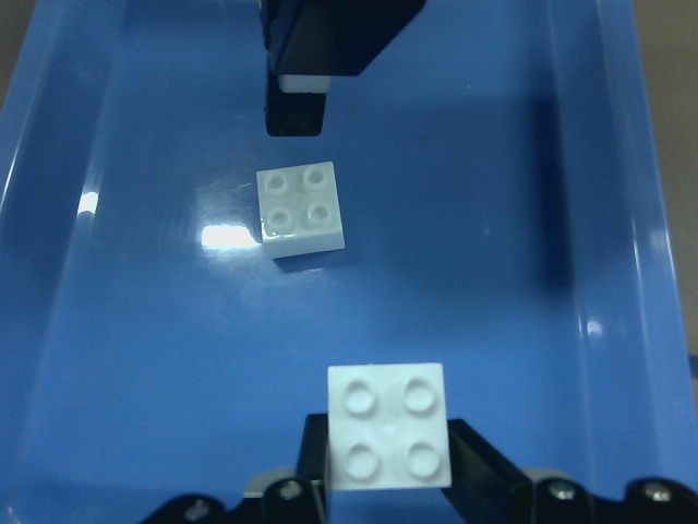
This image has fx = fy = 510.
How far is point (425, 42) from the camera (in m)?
0.247
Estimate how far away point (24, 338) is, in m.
0.203
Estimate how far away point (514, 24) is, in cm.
24.9
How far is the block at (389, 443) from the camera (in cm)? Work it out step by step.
Real size: about 3.1 cm
Endpoints: (387, 365), (391, 488)
Size in the image = sqrt((391 - 387)^2 + (488 - 365)^2) = 123 px
Depth = focal length * real size / size in the image = 510 * 3.1 / 123 = 12.9 cm
